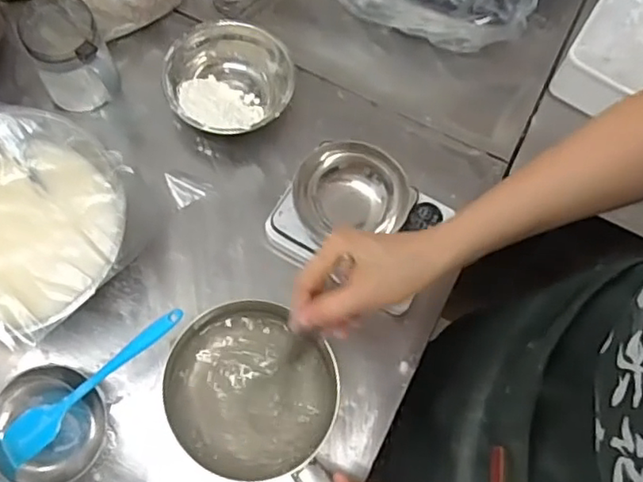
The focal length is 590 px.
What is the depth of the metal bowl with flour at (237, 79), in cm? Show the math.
Edge pixels: (164, 79), (295, 79)
True size ≈ 15.4 cm
Apparent size = 295 - 164 = 131 px
Depth = focal length * true size / apparent size = 590 * 15.4 / 131 = 69.4 cm
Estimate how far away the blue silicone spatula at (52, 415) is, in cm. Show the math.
Edge pixels: (0, 466), (177, 309)
True size ≈ 22.5 cm
Apparent size = sqrt((177 - 0)^2 + (466 - 309)^2) = 237 px
Depth = focal length * true size / apparent size = 590 * 22.5 / 237 = 56.0 cm
